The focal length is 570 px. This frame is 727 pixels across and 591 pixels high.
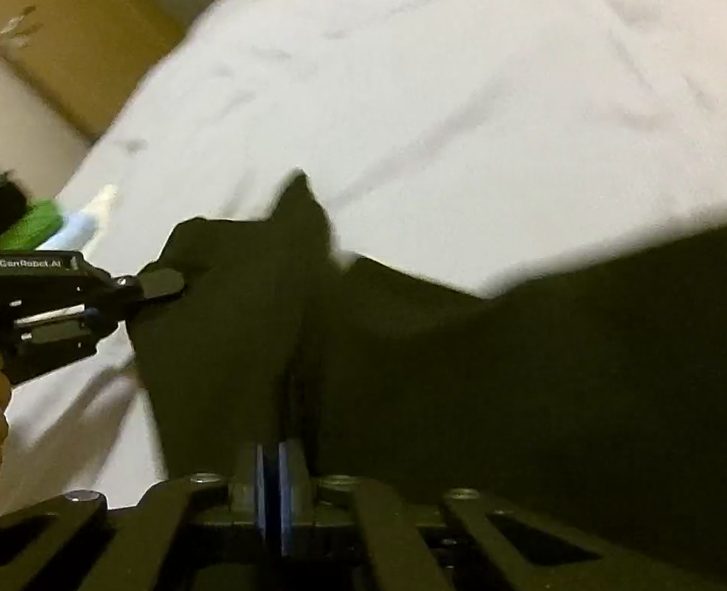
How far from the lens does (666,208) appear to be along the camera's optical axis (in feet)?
0.644

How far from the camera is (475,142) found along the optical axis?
299mm

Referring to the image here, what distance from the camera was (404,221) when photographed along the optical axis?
11.38 inches

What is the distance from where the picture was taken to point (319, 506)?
0.319 feet

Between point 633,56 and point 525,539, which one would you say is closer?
point 525,539

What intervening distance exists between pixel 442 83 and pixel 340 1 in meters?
0.302

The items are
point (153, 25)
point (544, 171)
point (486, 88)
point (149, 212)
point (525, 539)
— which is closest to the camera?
point (525, 539)

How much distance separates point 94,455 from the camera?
0.287 metres

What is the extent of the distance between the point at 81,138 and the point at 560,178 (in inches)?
81.44

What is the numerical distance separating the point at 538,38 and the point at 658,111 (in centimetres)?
13.2

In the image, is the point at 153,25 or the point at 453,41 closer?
the point at 453,41

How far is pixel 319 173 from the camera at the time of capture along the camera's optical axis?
37.3 centimetres

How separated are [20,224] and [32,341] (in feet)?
1.106

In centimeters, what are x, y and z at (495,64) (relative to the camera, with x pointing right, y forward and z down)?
(9.0, 34.3, -15.0)

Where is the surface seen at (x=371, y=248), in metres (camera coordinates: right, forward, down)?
(0.004, 0.289, -0.024)

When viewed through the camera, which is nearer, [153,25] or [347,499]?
[347,499]

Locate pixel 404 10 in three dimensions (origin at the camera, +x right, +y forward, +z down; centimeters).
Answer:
(4.8, 49.7, -27.2)

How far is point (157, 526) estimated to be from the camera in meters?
0.076

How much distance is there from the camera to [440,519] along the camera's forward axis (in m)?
0.088

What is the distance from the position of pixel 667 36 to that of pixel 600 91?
0.062 m

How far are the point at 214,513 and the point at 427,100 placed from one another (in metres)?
0.324

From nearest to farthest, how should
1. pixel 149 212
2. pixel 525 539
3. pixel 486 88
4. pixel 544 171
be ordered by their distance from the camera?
1. pixel 525 539
2. pixel 544 171
3. pixel 486 88
4. pixel 149 212

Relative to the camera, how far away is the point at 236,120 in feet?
1.714
